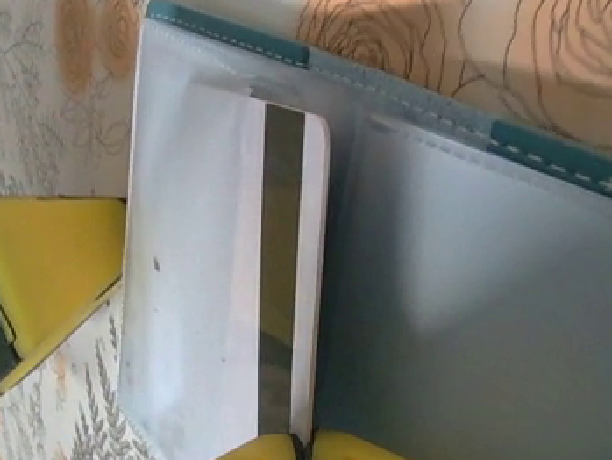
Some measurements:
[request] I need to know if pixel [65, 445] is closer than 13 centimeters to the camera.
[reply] No
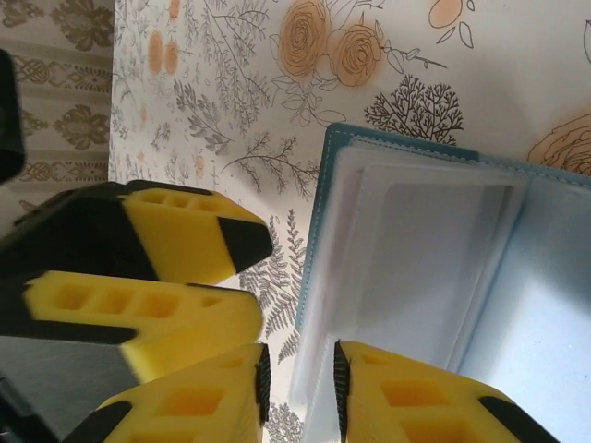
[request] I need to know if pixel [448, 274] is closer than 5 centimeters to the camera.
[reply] No
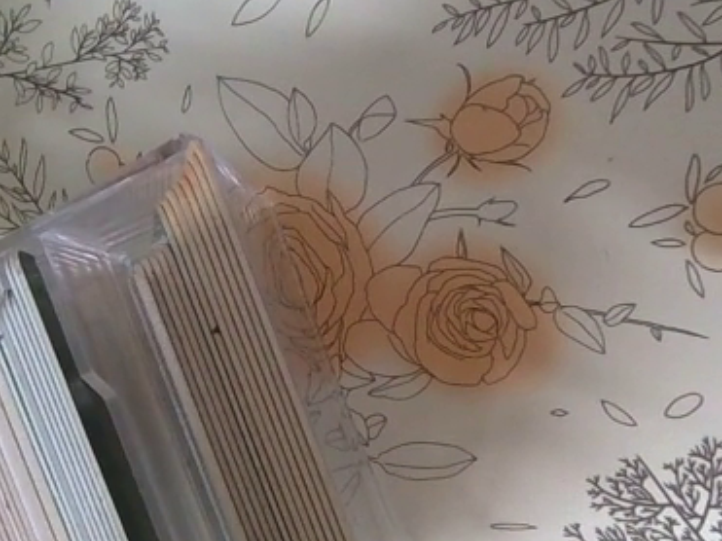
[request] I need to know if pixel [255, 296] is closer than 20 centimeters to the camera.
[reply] Yes
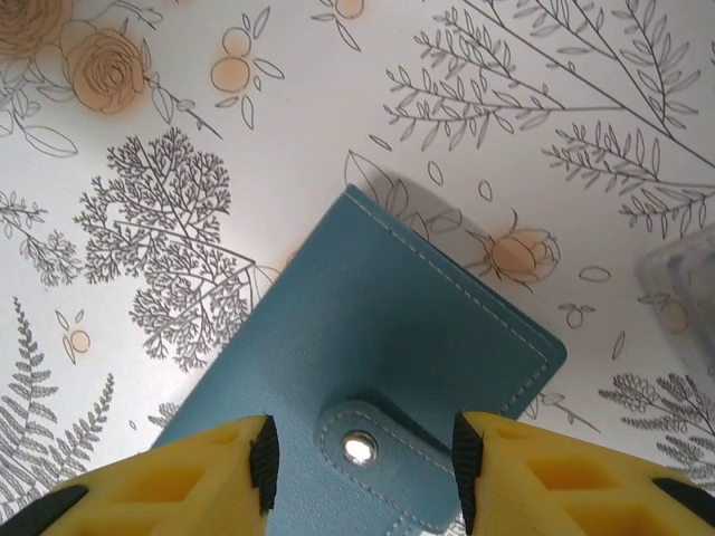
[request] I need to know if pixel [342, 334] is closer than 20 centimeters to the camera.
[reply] Yes
